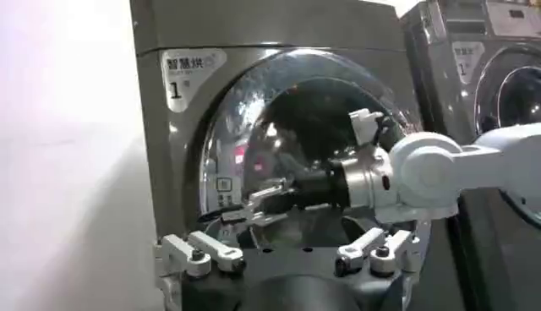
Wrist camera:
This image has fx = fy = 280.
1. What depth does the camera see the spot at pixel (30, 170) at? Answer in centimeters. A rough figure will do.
114 centimeters
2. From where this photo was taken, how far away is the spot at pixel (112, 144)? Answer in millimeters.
1272 millimeters
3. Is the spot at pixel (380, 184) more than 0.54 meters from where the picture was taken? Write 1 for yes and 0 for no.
0
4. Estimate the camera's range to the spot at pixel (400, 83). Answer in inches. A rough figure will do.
27 inches
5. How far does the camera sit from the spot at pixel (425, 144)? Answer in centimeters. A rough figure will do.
33 centimeters
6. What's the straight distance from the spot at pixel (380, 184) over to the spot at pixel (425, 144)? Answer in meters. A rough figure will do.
0.07 meters
